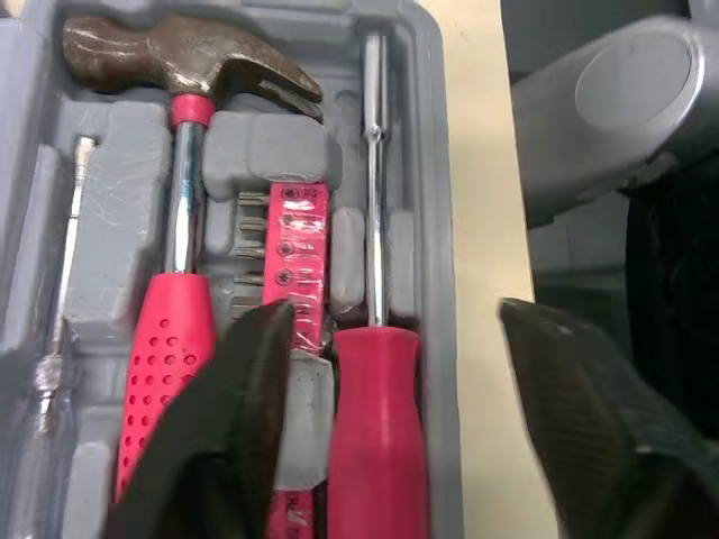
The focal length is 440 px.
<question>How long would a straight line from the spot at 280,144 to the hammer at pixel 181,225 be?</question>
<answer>Close to 34 millimeters.</answer>
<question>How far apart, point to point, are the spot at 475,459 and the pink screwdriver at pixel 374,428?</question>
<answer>Estimated: 40 millimeters.</answer>
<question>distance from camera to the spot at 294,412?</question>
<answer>Around 107 millimeters.</answer>
